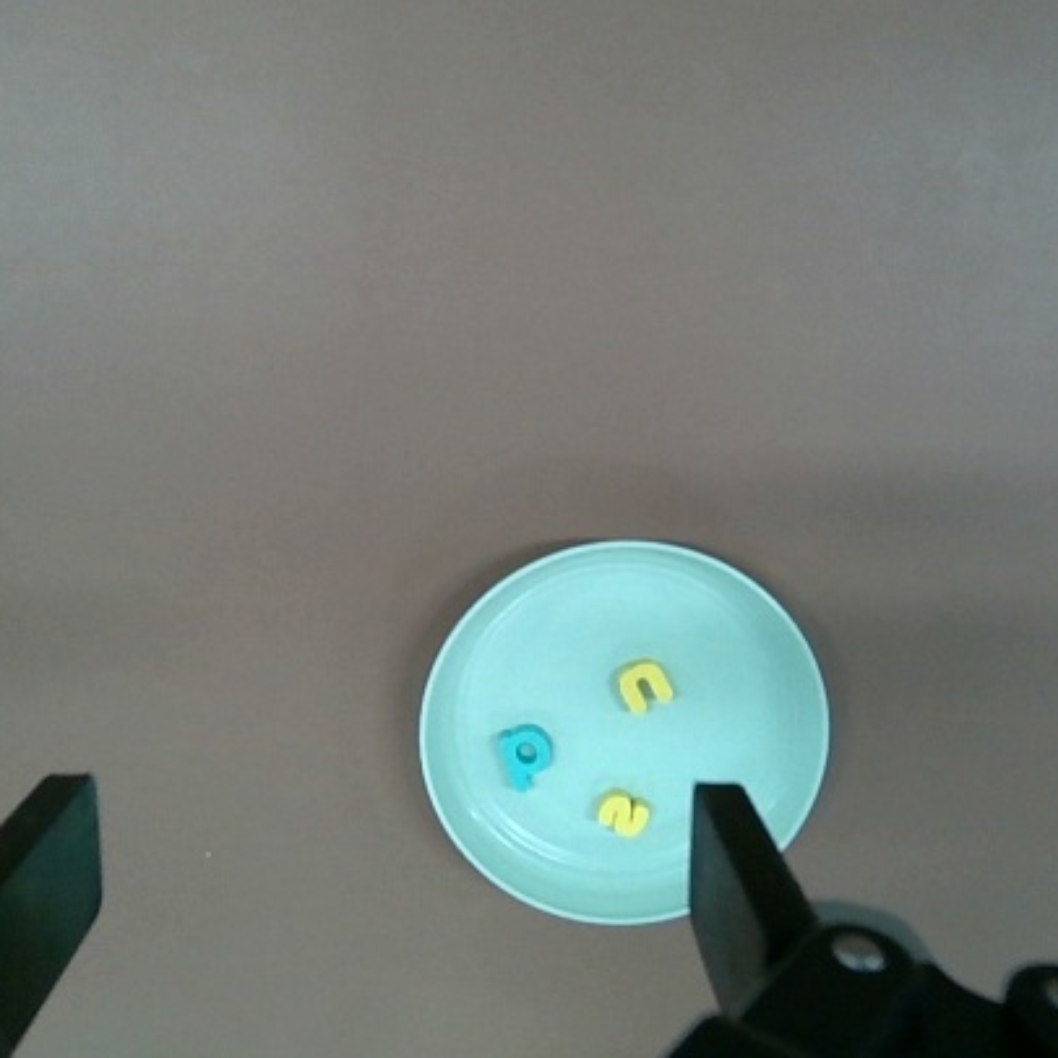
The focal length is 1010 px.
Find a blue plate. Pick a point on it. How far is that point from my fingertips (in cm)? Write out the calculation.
Where the fingertips would meet: at (403, 804), depth ~ 16.4 cm
Blue plate: at (535, 655), depth ~ 50.0 cm
Forward = object depth - fingertip depth = 50.0 - 16.4 = 33.6 cm
Right of the fingertips ~ 4.3 cm
Down from the fingertips ~ 4.9 cm
Distance = sqrt(forward**2 + right**2 + down**2) = sqrt(33.6**2 + 4.3**2 + 4.9**2) = 34.2 cm
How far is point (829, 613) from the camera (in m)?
0.501
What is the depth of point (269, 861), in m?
0.528
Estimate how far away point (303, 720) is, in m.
0.515
